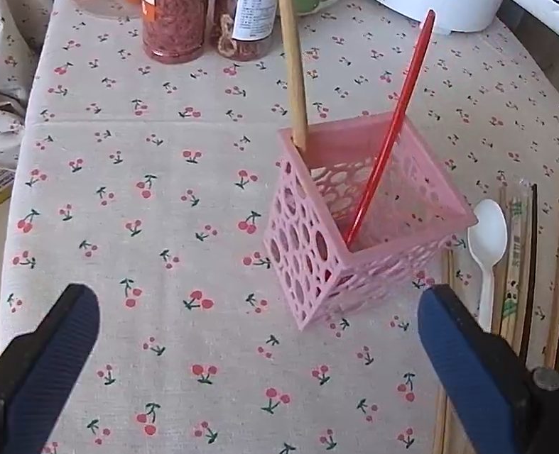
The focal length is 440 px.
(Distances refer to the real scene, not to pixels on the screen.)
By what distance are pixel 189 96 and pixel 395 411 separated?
277 mm

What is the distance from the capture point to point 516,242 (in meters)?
0.315

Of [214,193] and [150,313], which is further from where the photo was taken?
[214,193]

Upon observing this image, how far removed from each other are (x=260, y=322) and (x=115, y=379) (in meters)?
0.091

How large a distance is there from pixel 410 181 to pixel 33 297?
230 mm

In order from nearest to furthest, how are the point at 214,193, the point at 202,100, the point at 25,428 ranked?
the point at 25,428, the point at 214,193, the point at 202,100

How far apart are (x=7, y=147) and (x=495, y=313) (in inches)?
22.54

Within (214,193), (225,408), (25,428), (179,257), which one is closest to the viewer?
(25,428)

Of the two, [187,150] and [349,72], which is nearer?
[187,150]

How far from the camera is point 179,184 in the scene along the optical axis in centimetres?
29.5

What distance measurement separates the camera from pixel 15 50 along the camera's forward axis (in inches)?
16.65

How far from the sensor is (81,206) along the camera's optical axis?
27.0 cm

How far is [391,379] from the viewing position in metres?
0.250

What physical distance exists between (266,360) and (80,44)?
1.042 ft

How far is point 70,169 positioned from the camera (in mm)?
281

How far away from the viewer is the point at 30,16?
0.428 metres

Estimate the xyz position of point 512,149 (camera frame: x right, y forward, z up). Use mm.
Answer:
(230, 381, 70)

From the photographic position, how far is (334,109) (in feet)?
1.183

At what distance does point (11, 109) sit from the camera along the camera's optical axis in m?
0.489

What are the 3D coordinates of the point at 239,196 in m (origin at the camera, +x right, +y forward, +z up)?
(-0.027, 0.299, 0.021)

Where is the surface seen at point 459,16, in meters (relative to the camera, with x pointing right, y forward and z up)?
(0.214, 0.434, 0.237)

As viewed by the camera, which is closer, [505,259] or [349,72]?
[505,259]

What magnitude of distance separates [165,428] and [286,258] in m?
0.118
